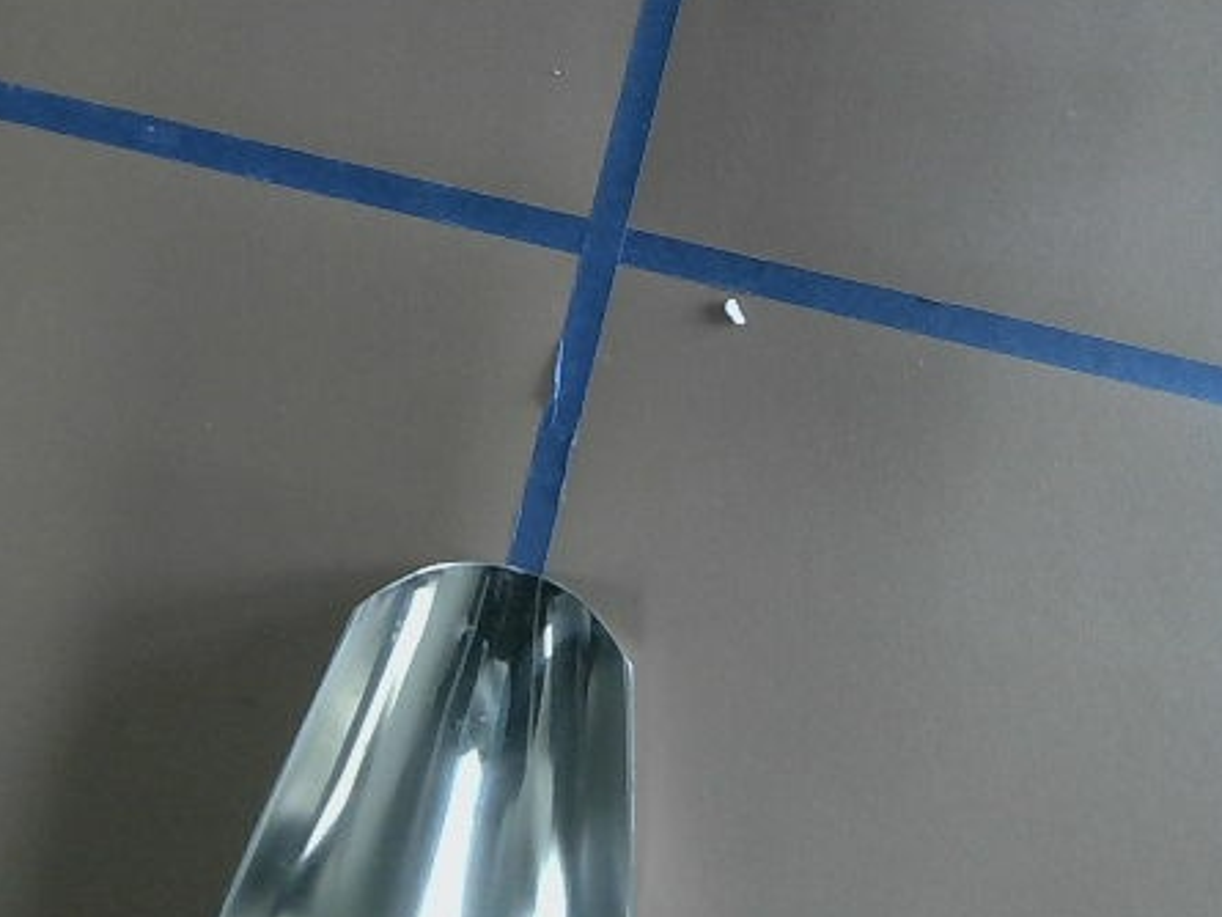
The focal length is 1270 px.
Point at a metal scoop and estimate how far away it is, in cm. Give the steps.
Pixel: (407, 868)
Endpoints: (278, 778), (630, 778)
Size in the image = 630 − 278 = 352 px
Physical size ≈ 8.6 cm
Depth = focal length × physical size / size in the image = 1270 × 8.6 / 352 = 31.0 cm
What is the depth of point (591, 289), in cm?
33.7
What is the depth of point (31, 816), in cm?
32.5
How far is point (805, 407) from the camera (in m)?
0.34
